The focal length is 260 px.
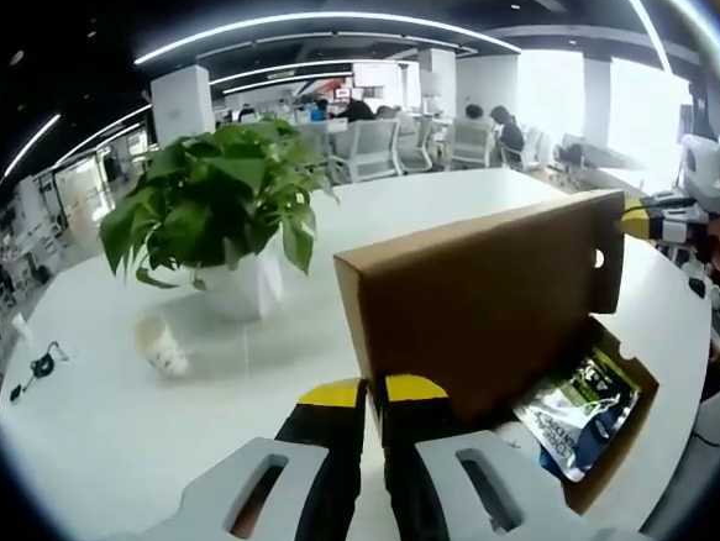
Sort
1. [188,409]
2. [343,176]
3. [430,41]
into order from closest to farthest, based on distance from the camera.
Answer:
[188,409], [343,176], [430,41]

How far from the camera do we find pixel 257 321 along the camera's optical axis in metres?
0.402

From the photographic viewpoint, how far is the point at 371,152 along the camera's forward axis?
2.054 m

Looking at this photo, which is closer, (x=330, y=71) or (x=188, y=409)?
(x=188, y=409)

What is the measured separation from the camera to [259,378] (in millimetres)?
316

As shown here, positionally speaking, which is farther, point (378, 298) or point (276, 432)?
point (276, 432)

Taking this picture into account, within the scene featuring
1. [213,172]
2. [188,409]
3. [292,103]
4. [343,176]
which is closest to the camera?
[213,172]

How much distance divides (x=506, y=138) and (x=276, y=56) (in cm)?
499.6

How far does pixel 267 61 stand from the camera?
4210mm

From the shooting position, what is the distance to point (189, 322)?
0.402 meters

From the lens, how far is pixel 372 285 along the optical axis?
3.53 inches

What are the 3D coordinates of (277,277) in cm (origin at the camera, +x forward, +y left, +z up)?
(44.3, 14.5, -1.2)

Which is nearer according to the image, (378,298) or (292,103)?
(378,298)

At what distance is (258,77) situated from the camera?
179.28 inches

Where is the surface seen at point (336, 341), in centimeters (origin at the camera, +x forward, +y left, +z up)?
(36.6, 3.4, -10.2)

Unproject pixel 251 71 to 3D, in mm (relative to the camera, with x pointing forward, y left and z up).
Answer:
(4279, 2502, 4486)

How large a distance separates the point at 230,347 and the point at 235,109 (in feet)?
21.162

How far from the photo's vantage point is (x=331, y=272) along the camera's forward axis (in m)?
0.499

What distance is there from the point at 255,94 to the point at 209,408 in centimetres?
667.2

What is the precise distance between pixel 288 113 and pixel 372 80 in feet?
10.287

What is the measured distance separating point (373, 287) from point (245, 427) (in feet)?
0.947

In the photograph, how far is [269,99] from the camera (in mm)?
4991

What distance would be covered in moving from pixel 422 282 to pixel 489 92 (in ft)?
20.759
